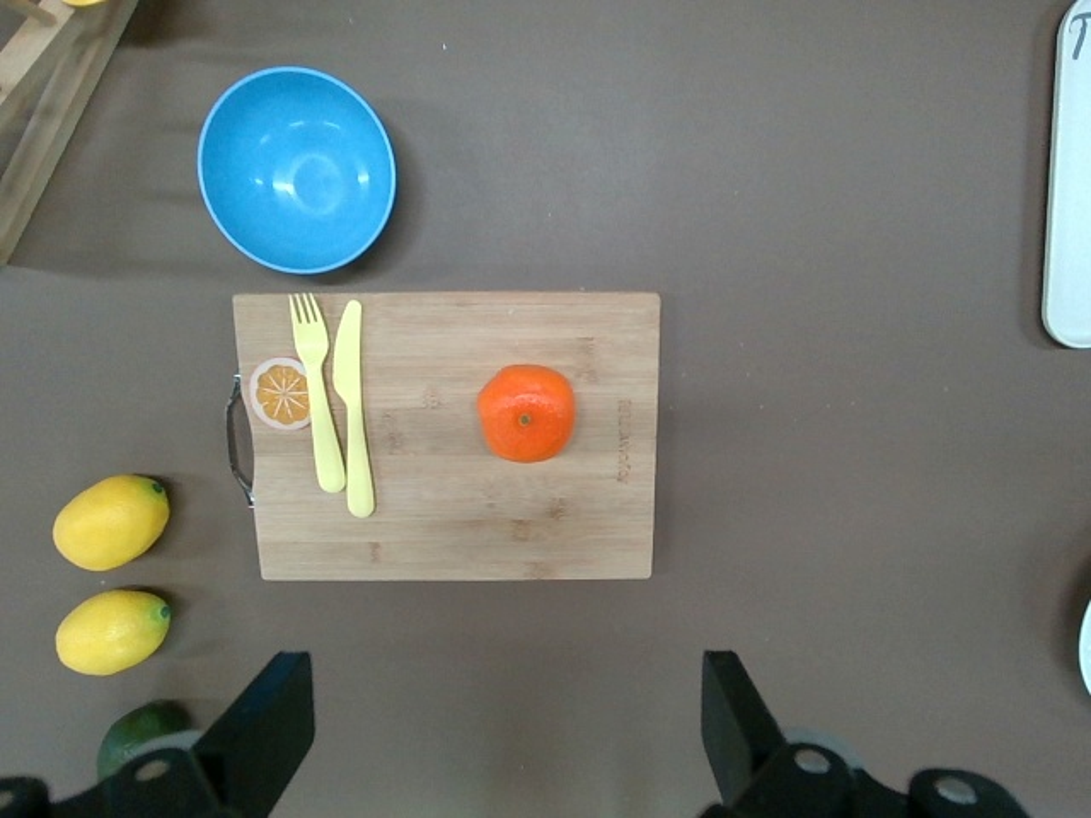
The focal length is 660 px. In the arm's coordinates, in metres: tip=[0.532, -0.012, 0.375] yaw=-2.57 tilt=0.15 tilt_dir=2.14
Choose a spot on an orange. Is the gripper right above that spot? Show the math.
Orange: pixel (529, 404)
Where the gripper would land: (535, 399)
Gap right in the image ≈ -0.004 m
Gap up in the image ≈ -0.003 m
Image right, in the arm's axes = (cos(yaw), sin(yaw)) = (cos(-2.57), sin(-2.57)) = (-0.841, -0.541)
Image up, in the arm's axes = (-sin(yaw), cos(yaw)) = (0.541, -0.841)
Move = gap right * image right + gap up * image up = -0.004 * (-0.841, -0.541) + (-0.003) * (0.541, -0.841) = (0.002, 0.005) m
Goal = tip + move = (0.532, -0.012) + (0.002, 0.005) = (0.534, -0.007) m
Length of the move = sqrt(0.002^2 + 0.005^2) = 0.005 m
Lined up (within 0.02 m)? 0.005 < 0.02, so yes
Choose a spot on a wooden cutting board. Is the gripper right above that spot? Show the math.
Wooden cutting board: pixel (464, 512)
Where the gripper would land: (535, 399)
Gap right in the image ≈ -0.061 m
Gap up in the image ≈ -0.104 m
Image right, in the arm's axes = (cos(yaw), sin(yaw)) = (cos(-2.57), sin(-2.57)) = (-0.841, -0.541)
Image up, in the arm's axes = (-sin(yaw), cos(yaw)) = (0.541, -0.841)
Move = gap right * image right + gap up * image up = -0.061 * (-0.841, -0.541) + (-0.104) * (0.541, -0.841) = (-0.005, 0.120) m
Goal = tip + move = (0.532, -0.012) + (-0.005, 0.120) = (0.527, 0.108) m
Length of the move = sqrt((-0.005)^2 + 0.120^2) = 0.120 m
Lined up (within 0.02 m)? 0.120 >= 0.02, so no
